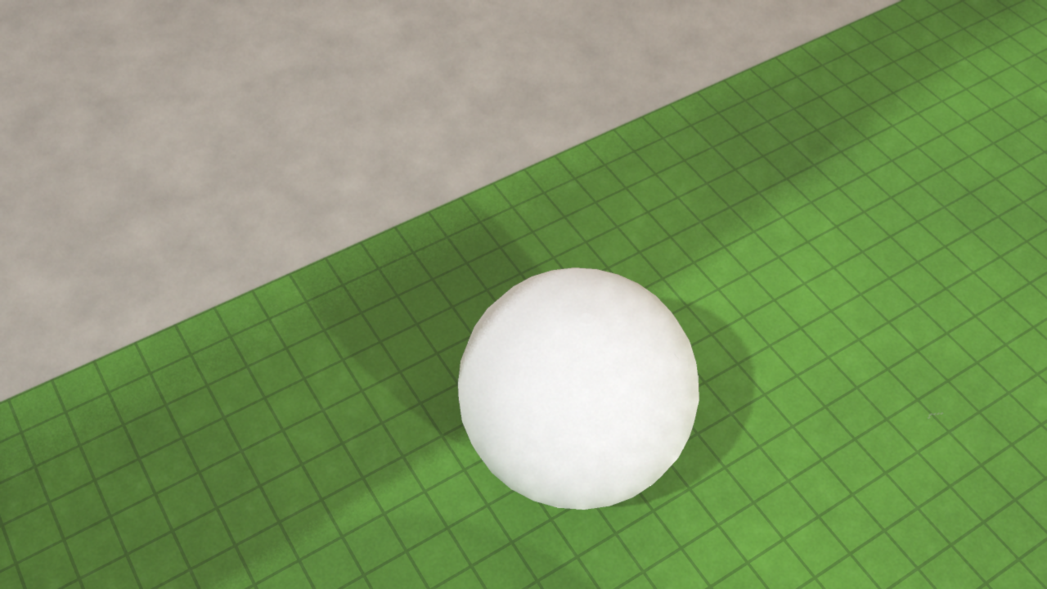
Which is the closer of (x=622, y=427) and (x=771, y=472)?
(x=622, y=427)

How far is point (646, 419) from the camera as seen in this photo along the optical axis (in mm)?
188

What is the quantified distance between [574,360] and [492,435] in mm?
22

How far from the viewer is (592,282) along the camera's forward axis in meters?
0.197

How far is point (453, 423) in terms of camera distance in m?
0.230

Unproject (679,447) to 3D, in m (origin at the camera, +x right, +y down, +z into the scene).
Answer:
(0.030, 0.029, 0.198)

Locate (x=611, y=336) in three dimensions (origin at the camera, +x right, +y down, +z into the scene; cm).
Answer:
(1.6, 0.8, 18.8)

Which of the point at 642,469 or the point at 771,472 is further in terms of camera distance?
the point at 771,472

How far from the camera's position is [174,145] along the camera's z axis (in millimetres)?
1227

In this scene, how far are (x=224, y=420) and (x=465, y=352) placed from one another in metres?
0.062

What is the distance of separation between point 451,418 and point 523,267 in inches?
1.79

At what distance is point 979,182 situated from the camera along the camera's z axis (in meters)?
0.278

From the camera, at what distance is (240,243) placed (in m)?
1.142

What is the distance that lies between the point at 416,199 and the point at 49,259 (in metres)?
0.400

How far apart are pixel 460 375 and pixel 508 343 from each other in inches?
0.65

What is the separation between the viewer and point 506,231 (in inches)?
10.37

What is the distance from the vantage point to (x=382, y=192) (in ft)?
3.908

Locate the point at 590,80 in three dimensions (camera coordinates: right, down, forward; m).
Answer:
(0.085, -0.269, 1.311)

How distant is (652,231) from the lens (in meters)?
0.264

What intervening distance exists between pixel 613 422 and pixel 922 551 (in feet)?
0.257
